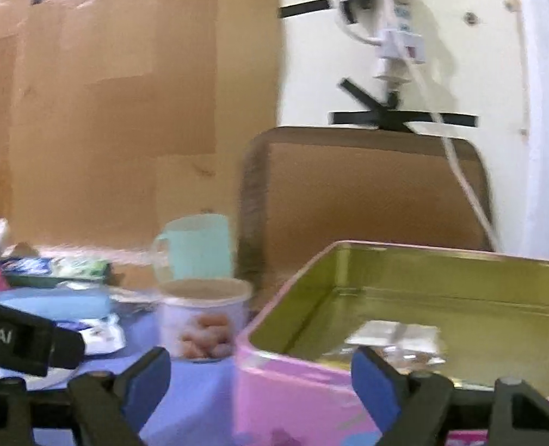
Compute the depth of the pink tin box at pixel (297, 409) in camera coordinates.
A) 18.9 cm
B) 30.8 cm
C) 50.2 cm
A
Find the distance between the spot at (224, 115) and the camera.
A) 55.2 cm
B) 26.2 cm
A
Please compute the straight-line distance between the pink tin box at pixel (297, 409) and the spot at (425, 125).
A) 23.7 cm
B) 49.2 cm
B
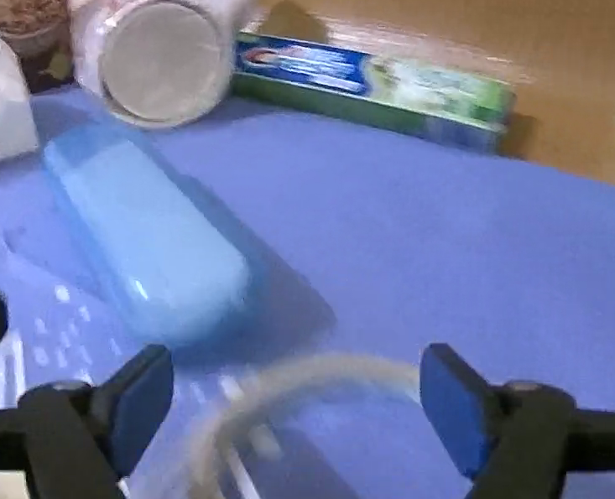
Compute the depth of the blue case at pixel (146, 234) in camera coordinates.
A) 5.2 cm
B) 21.3 cm
C) 43.1 cm
D) 10.5 cm
B
Find the distance between the spot at (89, 360) and the camera.
A) 20.3 cm
B) 10.8 cm
C) 71.3 cm
D) 38.0 cm
A
Please compute the straight-line distance between the spot at (89, 360) and the blue case at pixel (146, 234).
A) 0.5 cm
B) 4.9 cm
C) 1.1 cm
D) 2.3 cm
B
